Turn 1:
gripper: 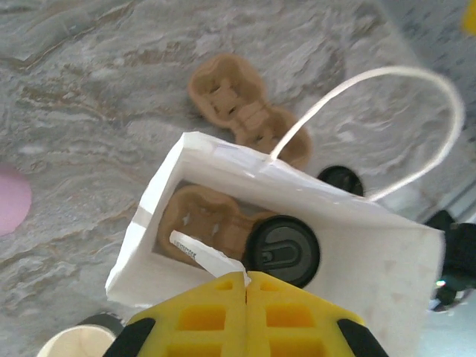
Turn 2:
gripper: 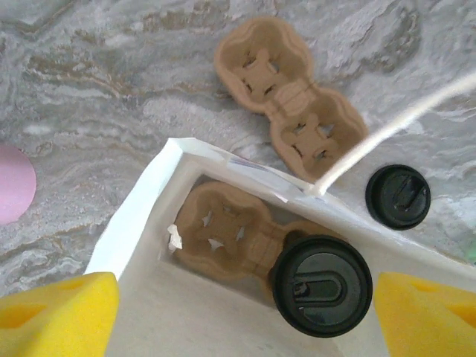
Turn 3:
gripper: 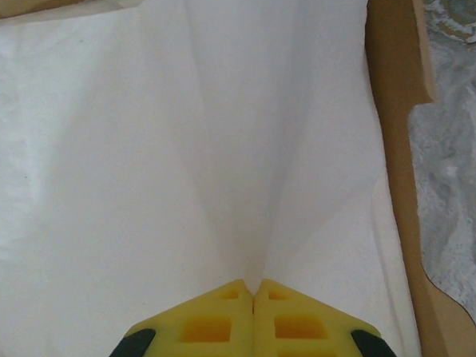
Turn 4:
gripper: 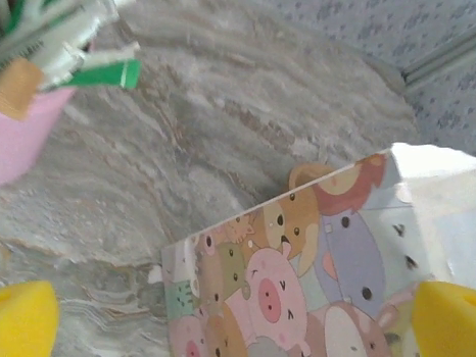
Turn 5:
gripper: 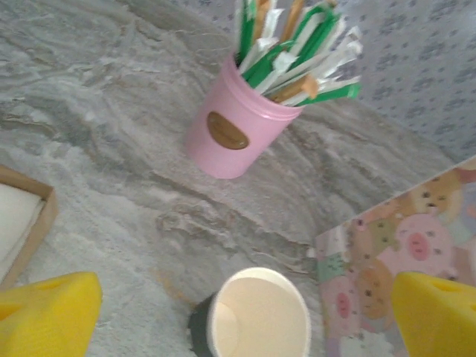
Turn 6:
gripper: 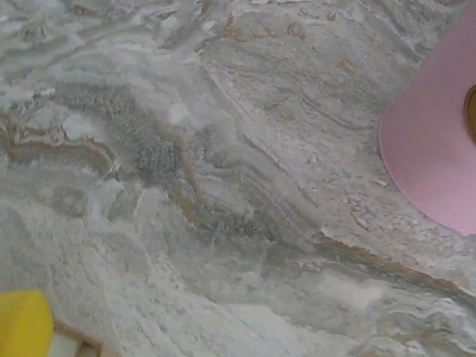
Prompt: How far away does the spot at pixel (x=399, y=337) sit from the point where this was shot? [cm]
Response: 21.6

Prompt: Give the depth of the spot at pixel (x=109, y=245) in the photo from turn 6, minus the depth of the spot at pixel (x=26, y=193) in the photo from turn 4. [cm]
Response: -12.5

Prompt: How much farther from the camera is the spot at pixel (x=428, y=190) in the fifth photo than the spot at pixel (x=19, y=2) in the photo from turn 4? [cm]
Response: 5.2

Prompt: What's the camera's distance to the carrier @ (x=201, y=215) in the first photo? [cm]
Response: 44.7

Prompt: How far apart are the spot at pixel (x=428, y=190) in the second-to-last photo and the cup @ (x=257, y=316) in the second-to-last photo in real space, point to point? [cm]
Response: 21.4

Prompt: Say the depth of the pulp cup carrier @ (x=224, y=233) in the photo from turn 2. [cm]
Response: 37.5

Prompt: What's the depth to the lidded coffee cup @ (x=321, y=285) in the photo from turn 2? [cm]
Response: 24.9

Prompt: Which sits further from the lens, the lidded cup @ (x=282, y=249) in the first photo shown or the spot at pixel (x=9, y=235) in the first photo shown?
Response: spot at pixel (x=9, y=235) in the first photo shown

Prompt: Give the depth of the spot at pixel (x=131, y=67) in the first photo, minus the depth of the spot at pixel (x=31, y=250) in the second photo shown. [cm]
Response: 10.6

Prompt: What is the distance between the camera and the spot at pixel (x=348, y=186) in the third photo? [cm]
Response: 14.3

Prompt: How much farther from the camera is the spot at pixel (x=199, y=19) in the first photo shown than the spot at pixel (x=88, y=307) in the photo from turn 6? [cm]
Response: 30.0

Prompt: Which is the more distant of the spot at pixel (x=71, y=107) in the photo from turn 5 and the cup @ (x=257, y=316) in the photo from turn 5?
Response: spot at pixel (x=71, y=107) in the photo from turn 5

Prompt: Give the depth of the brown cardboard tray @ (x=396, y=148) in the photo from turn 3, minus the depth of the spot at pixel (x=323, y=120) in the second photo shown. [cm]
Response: -24.0

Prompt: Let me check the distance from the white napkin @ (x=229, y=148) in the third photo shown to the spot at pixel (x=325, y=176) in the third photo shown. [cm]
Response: 4.6

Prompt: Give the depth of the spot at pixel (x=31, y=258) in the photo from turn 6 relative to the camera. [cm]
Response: 20.9

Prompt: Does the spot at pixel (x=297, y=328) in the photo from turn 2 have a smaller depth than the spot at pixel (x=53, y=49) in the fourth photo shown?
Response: no

